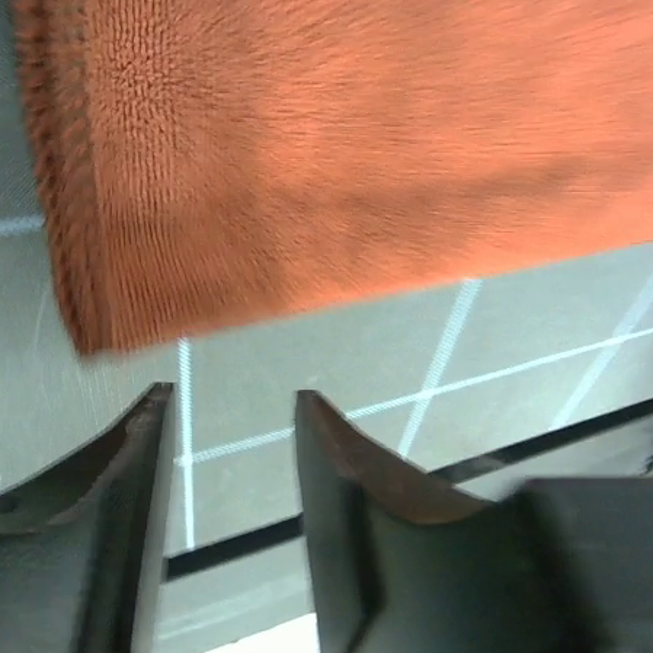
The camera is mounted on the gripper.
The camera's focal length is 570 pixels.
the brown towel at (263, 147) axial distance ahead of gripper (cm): 2.7
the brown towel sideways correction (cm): right 0.7
